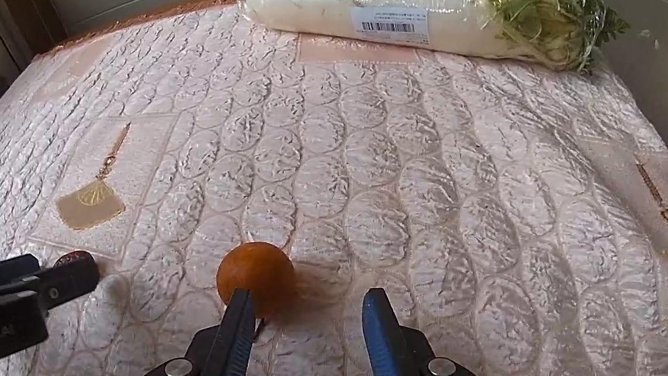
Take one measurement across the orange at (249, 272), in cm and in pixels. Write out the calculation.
Actual span ≈ 3.3 cm
Endpoints: (230, 250), (283, 311)
Span in the image = √((283 − 230)² + (311 − 250)²) = 81 px
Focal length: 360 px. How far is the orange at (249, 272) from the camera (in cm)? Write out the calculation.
Depth = focal length × actual span / span in the image = 360 × 3.3 / 81 = 14.7 cm
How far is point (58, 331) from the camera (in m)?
0.164
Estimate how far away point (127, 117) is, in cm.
28.0
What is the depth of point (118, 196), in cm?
22.1
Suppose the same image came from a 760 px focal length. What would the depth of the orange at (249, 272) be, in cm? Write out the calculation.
Depth = focal length × actual span / span in the image = 760 × 3.3 / 81 = 31.0 cm
